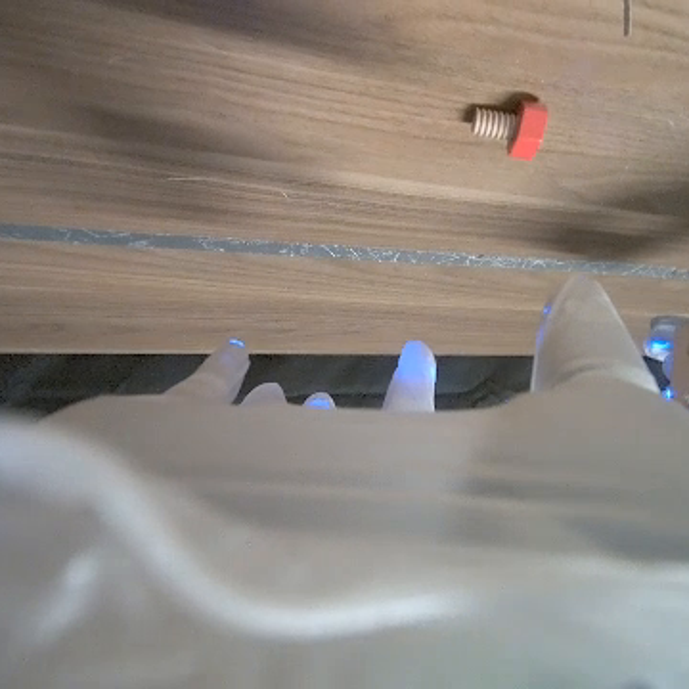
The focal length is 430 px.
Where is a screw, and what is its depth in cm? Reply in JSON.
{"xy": [517, 127], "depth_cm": 21.1}
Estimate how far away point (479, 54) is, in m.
0.187
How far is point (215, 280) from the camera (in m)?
0.357
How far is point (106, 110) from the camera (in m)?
0.196
